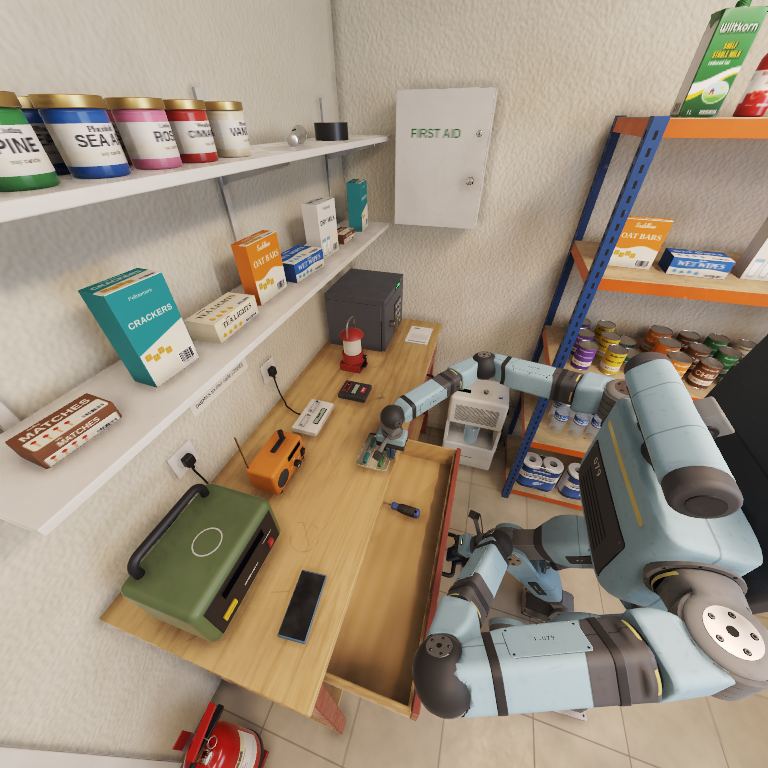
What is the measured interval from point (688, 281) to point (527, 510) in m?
1.383

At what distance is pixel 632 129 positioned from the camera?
0.996m

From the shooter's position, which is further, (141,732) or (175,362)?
(141,732)

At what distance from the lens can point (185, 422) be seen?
92.8 cm

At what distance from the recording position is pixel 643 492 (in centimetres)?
61.4

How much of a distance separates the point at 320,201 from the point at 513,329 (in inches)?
47.03

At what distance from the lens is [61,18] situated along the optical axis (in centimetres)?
53.2

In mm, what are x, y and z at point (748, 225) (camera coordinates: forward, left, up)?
(1259, -1406, 611)

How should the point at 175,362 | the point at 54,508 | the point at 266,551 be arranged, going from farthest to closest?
the point at 266,551 → the point at 175,362 → the point at 54,508

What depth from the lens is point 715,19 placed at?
0.762 metres

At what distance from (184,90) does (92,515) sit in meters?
0.985

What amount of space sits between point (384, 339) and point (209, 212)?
2.947 ft

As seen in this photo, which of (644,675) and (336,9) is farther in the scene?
(336,9)

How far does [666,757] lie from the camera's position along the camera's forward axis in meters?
1.184

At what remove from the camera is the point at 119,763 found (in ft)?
2.975

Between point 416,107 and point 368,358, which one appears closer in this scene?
point 416,107

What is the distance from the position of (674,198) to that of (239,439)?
6.228 feet

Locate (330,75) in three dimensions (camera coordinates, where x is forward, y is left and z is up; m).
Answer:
(1.312, 0.215, 1.240)

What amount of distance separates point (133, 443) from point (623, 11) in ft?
5.931

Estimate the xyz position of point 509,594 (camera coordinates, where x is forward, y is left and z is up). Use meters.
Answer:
(1.589, -0.611, -1.025)

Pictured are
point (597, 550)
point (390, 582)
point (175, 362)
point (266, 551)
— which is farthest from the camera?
point (390, 582)

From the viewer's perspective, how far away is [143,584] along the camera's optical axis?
2.231 ft

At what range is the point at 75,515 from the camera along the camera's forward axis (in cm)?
69.2
